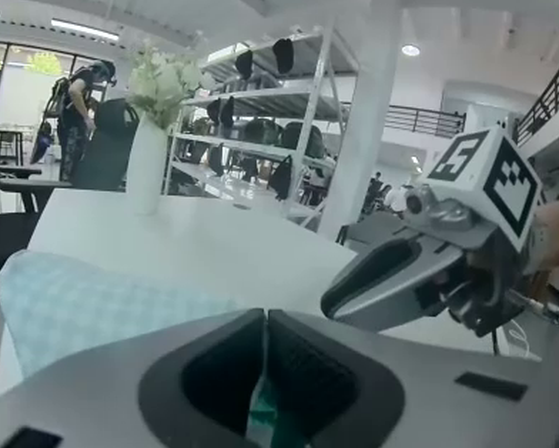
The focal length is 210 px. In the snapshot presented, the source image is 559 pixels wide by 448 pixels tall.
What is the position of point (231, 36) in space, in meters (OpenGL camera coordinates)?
(-0.687, 2.858, -2.550)

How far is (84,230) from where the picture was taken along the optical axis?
25.7 cm

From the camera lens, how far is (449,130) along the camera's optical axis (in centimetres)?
537.1

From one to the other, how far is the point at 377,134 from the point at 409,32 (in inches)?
210.14

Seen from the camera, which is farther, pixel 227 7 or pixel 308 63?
pixel 227 7

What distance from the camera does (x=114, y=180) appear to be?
0.72 m

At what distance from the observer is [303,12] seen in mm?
1726

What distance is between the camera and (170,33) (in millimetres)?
2611

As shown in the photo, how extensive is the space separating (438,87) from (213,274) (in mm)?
8278

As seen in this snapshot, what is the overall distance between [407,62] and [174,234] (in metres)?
8.36

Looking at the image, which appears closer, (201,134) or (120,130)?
(120,130)

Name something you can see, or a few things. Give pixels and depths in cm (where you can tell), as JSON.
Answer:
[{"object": "pencil pouch", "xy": [101, 301]}, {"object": "white desk", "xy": [217, 237], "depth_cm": 39.6}]

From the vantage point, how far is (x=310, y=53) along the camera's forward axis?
4.533ft

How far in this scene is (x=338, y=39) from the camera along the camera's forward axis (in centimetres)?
116.5

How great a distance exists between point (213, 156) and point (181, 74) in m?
1.53

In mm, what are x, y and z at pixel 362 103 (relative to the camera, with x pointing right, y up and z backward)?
(632, 882, -1415)

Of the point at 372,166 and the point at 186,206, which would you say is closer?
the point at 186,206

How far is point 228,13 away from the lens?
7.036ft
